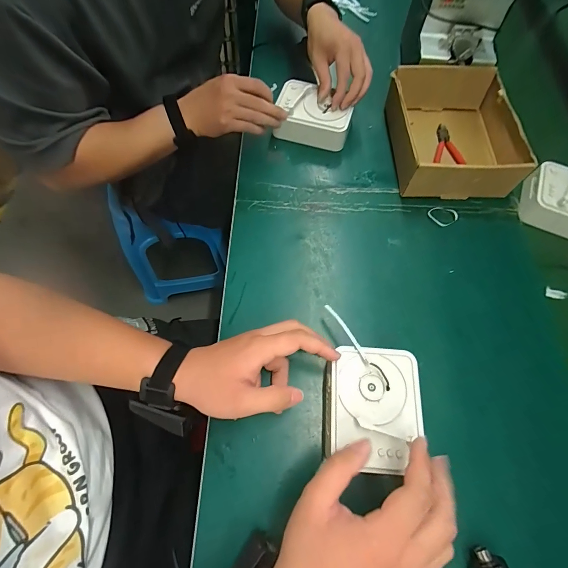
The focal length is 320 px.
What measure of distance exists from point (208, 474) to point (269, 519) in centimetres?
8.0

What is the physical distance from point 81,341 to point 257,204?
0.988 feet

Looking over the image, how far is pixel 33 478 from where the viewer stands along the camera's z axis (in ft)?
1.04

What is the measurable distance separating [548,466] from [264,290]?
409 millimetres

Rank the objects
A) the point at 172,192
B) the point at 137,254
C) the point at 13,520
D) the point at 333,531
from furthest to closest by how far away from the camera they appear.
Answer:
the point at 137,254 > the point at 172,192 > the point at 13,520 > the point at 333,531

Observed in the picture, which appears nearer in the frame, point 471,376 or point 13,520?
point 13,520

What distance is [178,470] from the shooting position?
43.9 cm

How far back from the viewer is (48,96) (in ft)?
1.40

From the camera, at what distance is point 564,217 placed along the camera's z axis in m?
0.48

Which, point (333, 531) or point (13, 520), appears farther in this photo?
point (13, 520)

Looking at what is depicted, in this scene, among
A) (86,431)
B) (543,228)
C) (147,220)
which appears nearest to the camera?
(86,431)

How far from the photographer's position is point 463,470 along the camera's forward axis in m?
0.41

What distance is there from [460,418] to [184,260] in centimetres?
81.0

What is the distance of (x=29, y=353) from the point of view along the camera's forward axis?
33.5 centimetres

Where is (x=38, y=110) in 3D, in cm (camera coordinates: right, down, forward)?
(-31.8, -22.5, 41.9)

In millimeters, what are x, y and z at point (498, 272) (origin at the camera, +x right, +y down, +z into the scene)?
(306, -17, 463)

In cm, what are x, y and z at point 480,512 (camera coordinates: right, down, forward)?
(23.4, 27.2, 38.5)

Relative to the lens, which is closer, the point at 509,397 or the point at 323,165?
the point at 509,397

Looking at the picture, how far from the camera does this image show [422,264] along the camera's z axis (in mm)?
466

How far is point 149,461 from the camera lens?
43.4cm

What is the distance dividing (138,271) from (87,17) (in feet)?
2.22

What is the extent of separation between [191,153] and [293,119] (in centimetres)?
18.7

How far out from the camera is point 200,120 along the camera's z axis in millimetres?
480
